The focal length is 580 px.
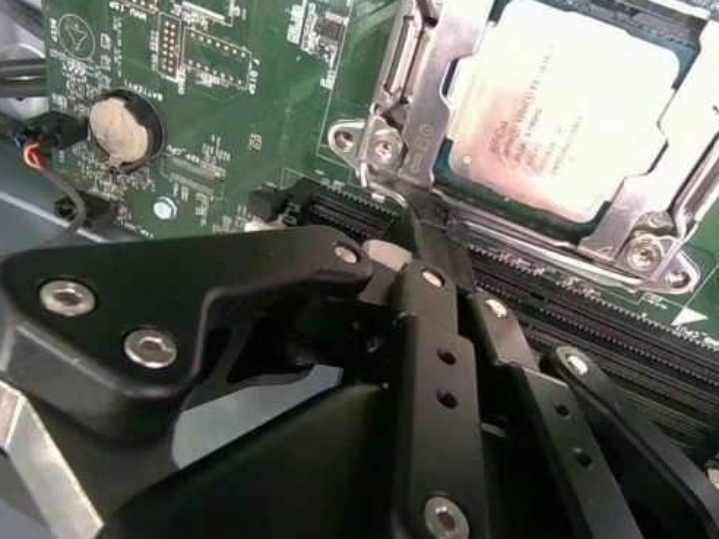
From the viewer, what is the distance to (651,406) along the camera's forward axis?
16.3cm

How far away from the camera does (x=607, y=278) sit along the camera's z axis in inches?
5.89

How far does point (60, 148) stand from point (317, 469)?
5.93 inches

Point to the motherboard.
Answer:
[173, 54]

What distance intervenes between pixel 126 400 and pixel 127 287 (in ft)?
0.059

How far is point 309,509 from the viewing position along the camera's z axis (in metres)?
0.065

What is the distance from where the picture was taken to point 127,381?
0.215 ft

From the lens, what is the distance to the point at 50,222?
20.0 centimetres

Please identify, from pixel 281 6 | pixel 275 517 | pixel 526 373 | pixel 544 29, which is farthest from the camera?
pixel 281 6

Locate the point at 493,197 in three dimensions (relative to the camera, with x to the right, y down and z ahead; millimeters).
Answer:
(34, -18, 146)

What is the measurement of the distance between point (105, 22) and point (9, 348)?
12.7cm

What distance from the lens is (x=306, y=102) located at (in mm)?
155

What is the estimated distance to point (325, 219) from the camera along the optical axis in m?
0.168

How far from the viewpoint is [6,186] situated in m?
0.208

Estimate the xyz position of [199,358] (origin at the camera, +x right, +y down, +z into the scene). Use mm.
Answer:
(-20, 11, 73)

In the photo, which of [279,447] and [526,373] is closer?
[279,447]

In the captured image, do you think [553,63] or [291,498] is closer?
[291,498]

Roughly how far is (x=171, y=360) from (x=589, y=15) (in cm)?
10.4
